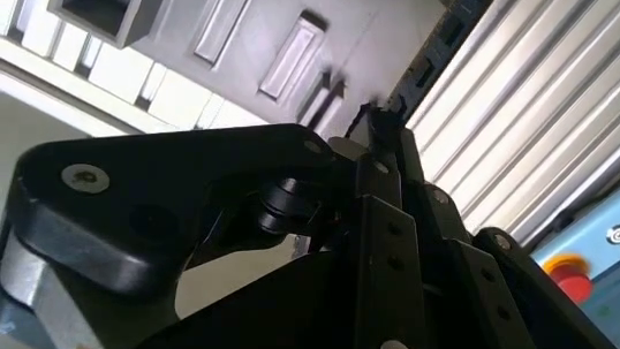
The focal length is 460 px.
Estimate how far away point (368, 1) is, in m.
0.267
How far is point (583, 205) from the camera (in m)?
0.352
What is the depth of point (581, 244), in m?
0.329
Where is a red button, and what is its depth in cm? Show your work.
Position in the image: (569, 277)
Opposite edges: (560, 266), (588, 296)
Size in pixels = √((588 - 560)² + (296 - 266)²) = 41 px
True size ≈ 2.8 cm
Depth = focal length · true size / size in pixels = 460 · 2.8 / 41 = 31.4 cm
